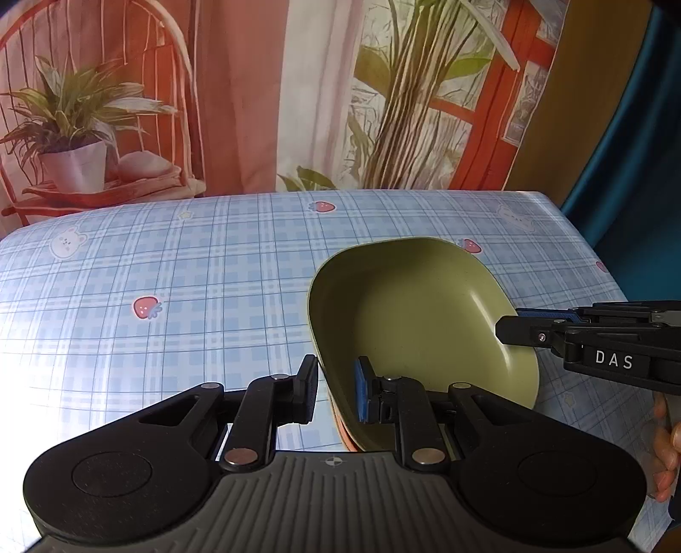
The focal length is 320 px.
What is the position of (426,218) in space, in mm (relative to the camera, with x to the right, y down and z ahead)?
(109, -76, 362)

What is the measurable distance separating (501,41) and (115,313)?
0.535m

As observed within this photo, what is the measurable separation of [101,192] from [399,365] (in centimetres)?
46.6

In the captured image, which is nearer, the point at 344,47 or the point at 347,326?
the point at 347,326

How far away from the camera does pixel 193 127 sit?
35.0 cm

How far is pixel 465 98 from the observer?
13.95 inches

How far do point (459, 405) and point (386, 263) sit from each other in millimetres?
141

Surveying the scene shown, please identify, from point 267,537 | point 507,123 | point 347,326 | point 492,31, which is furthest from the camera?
point 507,123

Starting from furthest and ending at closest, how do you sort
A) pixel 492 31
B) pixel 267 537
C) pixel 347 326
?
pixel 492 31 → pixel 347 326 → pixel 267 537

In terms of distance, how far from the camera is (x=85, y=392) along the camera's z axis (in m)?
0.180

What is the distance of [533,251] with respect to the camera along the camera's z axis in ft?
1.152

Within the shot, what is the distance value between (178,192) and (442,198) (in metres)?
0.376

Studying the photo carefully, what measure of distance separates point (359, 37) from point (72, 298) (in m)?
0.414

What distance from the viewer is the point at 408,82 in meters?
0.339

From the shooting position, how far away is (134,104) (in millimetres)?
294

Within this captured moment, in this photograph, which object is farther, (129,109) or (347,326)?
(129,109)

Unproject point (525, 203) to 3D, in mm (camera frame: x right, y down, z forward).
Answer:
(306, -128, 435)

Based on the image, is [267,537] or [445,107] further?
[445,107]

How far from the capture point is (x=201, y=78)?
0.297 m

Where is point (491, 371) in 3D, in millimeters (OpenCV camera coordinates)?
(108, 60, 194)

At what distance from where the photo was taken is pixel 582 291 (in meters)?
0.309

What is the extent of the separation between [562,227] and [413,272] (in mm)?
369

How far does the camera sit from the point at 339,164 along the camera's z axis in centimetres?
43.7
